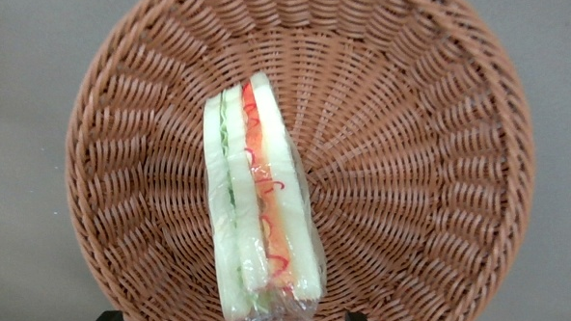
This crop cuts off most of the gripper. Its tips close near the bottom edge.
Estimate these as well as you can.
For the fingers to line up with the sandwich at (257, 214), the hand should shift 0.8 centimeters right.
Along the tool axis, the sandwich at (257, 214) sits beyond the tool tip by 3.1 centimeters.
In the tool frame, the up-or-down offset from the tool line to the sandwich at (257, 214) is 4.0 centimeters up.
